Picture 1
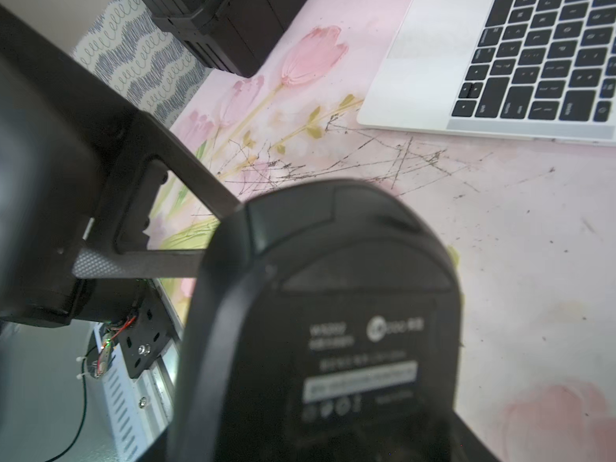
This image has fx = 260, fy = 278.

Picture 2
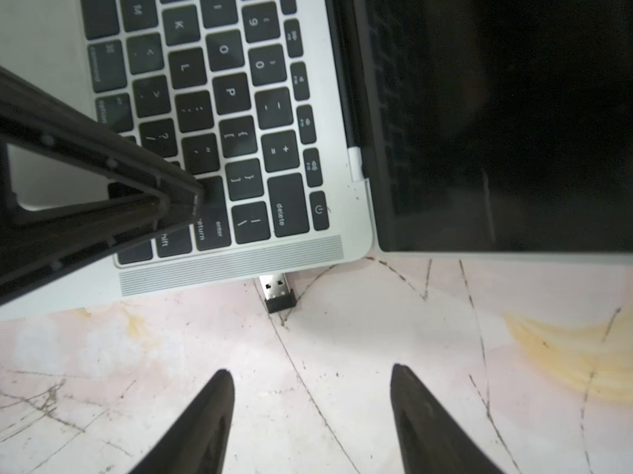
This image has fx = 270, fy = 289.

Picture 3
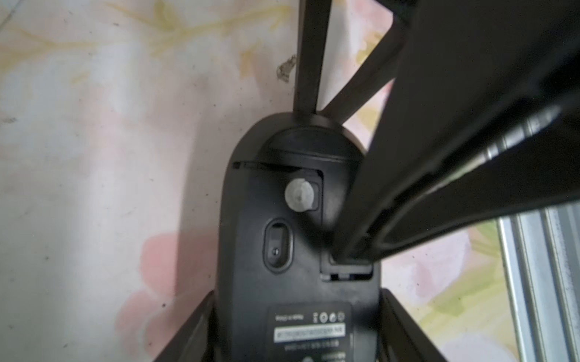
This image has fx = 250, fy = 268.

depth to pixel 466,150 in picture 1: 230 mm.
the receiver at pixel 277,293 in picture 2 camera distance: 128 mm.
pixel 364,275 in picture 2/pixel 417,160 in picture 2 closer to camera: Pixel 417,160 in picture 2.
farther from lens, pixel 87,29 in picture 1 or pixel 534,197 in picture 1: Pixel 87,29 in picture 1.
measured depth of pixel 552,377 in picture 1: 157 mm.
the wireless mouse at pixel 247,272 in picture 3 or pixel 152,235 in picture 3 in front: The wireless mouse at pixel 247,272 in picture 3.
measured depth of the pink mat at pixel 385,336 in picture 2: 137 mm.
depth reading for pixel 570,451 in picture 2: 141 mm.
